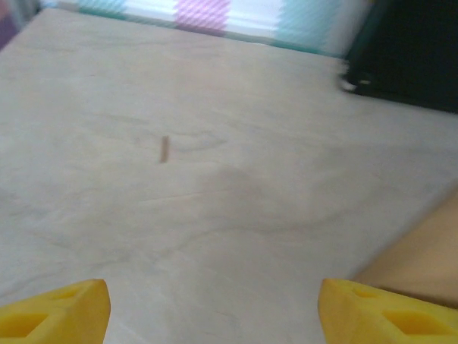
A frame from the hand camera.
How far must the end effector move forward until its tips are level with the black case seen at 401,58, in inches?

13.7

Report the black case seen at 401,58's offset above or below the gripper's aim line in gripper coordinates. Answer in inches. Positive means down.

-1.9

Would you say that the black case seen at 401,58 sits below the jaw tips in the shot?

no

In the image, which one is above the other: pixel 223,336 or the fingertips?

the fingertips

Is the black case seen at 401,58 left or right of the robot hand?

right

